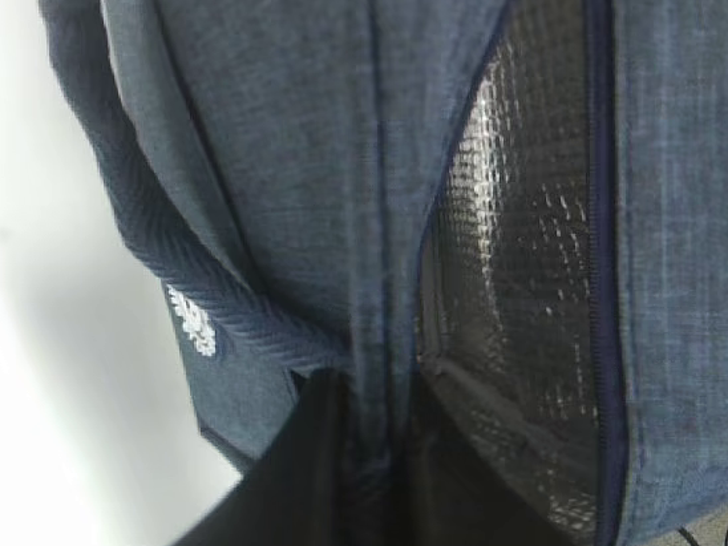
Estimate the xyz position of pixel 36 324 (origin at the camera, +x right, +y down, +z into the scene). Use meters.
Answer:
(-0.101, 0.016, 0.202)

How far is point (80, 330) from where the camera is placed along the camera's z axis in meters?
0.207

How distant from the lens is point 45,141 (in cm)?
19.7

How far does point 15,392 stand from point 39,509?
38 millimetres

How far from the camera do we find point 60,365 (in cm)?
20.6

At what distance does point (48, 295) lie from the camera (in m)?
0.202

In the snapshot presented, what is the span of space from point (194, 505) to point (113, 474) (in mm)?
31

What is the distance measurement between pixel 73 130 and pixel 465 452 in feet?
0.543

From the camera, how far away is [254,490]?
81mm

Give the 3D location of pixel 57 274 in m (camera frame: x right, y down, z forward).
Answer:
(-0.095, 0.000, 0.203)

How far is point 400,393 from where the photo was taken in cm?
9.4

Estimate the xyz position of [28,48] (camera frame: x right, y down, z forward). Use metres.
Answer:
(-0.100, -0.067, 0.194)

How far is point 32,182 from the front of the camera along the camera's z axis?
7.75 inches

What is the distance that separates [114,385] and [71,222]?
5.5 centimetres

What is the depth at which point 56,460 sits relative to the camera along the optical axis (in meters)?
0.209

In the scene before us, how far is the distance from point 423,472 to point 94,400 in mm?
157

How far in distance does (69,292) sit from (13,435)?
0.046 metres

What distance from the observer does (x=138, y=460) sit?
217mm
